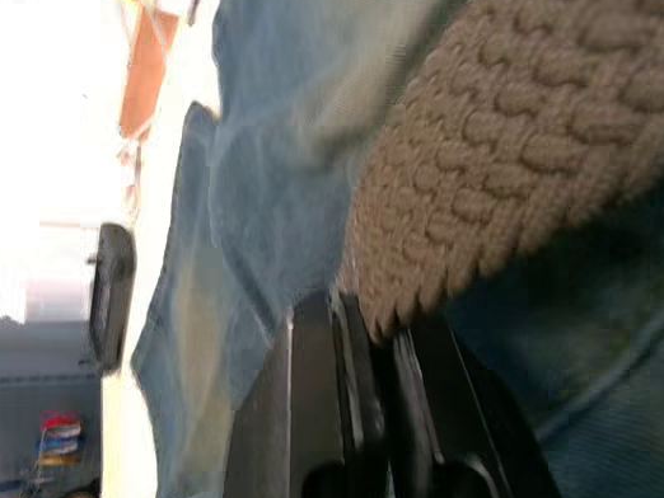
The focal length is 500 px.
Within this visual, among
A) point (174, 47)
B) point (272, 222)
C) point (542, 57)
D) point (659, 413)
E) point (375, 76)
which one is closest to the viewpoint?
point (542, 57)

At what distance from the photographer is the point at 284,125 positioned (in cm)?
21.8

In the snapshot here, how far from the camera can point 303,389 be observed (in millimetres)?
62

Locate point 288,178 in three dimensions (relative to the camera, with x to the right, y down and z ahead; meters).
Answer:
(-0.019, -0.030, 0.211)

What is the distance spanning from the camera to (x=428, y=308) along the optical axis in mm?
67

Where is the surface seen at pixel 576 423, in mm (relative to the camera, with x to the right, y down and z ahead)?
(44, 32, 90)

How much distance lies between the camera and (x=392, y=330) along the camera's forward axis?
7.0 cm

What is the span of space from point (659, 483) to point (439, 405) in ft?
0.155

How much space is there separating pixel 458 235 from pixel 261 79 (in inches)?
8.78

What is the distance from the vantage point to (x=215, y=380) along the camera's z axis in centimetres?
28.6

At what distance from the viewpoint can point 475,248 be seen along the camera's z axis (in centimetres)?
6.2

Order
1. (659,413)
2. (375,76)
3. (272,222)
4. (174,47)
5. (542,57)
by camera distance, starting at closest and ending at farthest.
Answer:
(542,57), (659,413), (375,76), (272,222), (174,47)

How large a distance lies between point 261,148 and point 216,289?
0.099m

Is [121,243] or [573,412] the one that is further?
[121,243]

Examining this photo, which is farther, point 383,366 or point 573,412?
point 573,412

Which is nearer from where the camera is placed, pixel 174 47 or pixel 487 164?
pixel 487 164

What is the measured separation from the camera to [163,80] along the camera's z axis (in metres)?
0.618

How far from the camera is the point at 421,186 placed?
0.222 ft

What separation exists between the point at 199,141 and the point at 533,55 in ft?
1.141

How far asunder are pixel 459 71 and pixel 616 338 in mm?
53

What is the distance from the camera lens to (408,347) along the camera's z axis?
66 millimetres

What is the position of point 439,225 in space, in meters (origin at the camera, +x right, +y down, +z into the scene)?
(0.014, -0.003, 0.065)

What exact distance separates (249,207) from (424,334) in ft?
0.621
